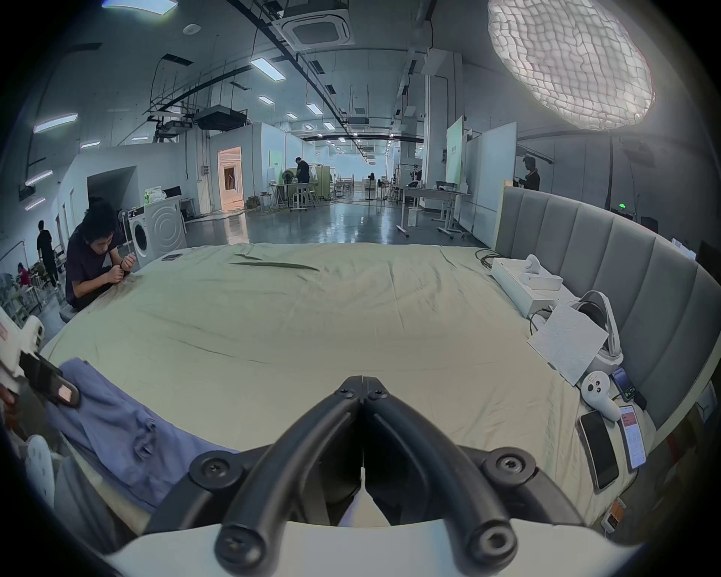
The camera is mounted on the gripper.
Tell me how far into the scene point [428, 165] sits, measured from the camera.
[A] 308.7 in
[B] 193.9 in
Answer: [B] 193.9 in
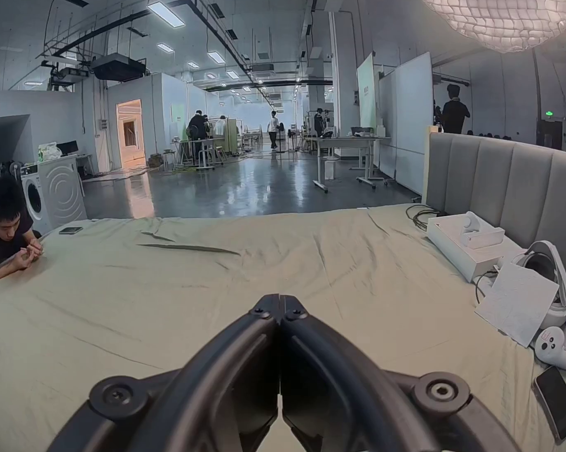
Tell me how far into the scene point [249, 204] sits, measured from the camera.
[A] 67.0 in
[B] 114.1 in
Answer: [B] 114.1 in
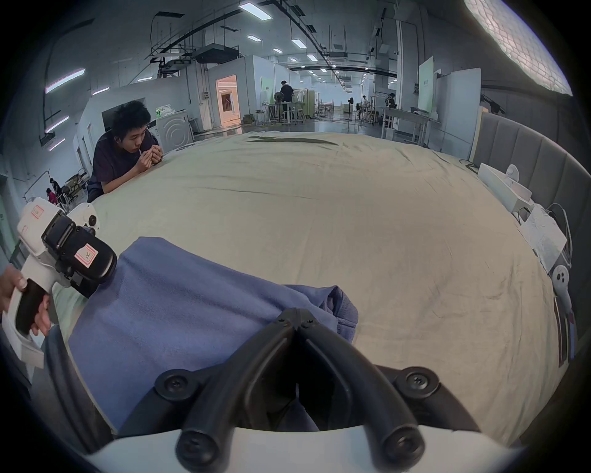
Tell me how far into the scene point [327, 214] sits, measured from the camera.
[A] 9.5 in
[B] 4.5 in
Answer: [A] 9.5 in
